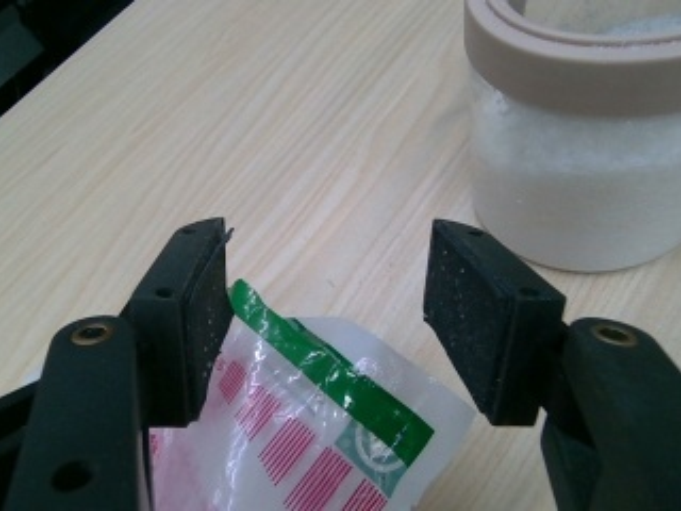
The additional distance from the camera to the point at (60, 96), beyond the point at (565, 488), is 294 mm.
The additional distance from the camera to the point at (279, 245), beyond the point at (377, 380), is 84 mm.
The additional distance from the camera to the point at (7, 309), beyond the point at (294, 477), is 117 mm.
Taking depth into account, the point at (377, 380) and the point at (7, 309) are 227 mm apart.
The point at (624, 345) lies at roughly 72 mm from the camera.
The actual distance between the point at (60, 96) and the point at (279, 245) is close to 279 mm.
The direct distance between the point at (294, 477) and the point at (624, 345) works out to 90 mm.
